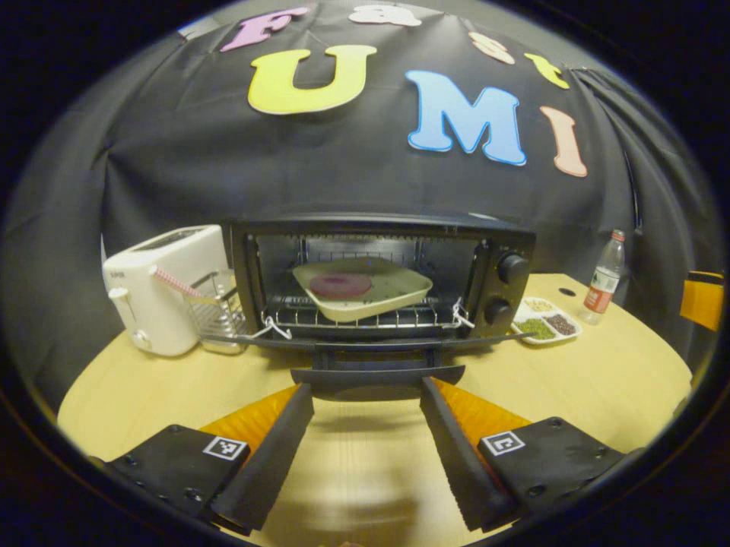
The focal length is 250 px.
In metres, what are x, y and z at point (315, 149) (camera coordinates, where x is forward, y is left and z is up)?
(0.489, 0.113, 0.329)

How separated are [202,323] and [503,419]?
37.7 cm

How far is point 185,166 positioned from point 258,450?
2.288 feet

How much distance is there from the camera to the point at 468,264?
0.283 m

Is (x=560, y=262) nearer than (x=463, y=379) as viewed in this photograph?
No

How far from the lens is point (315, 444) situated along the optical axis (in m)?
0.177

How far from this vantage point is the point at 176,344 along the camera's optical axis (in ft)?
0.883

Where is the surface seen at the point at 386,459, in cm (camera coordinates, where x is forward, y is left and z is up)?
(16.2, -2.2, -19.6)

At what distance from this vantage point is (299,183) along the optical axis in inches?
20.25

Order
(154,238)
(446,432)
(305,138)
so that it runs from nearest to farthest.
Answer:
(446,432), (154,238), (305,138)

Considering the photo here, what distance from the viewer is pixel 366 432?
19.6cm

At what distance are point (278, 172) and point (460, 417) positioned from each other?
0.589 m

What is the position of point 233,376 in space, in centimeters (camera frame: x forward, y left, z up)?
(26.3, 17.6, -15.6)

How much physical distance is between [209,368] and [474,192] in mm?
699

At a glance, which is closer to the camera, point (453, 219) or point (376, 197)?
point (453, 219)

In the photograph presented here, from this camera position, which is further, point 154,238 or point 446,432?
point 154,238

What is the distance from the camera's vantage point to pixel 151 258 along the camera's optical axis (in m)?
0.220

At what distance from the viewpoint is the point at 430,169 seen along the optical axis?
1.734ft

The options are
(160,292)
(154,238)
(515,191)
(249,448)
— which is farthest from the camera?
(515,191)

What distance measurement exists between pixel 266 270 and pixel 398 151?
0.442 m

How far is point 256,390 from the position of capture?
9.66 inches

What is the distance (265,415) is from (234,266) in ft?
0.690

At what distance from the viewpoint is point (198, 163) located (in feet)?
1.479
